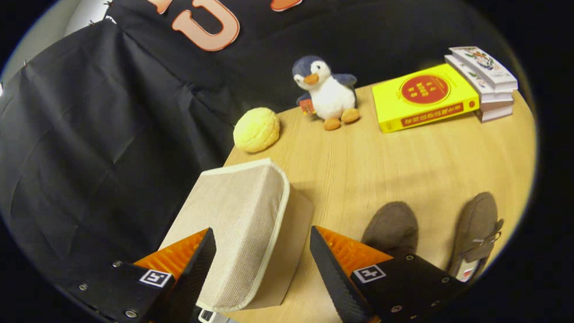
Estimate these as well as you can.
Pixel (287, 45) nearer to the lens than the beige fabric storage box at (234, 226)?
No.
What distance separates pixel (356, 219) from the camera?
32.1 cm.
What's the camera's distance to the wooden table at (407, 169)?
32.4 cm.
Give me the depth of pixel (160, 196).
75.1 cm.
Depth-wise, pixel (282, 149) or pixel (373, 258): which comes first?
Pixel (373, 258).
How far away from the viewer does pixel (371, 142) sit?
41.4 cm.
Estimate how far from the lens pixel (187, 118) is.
86.5 cm.
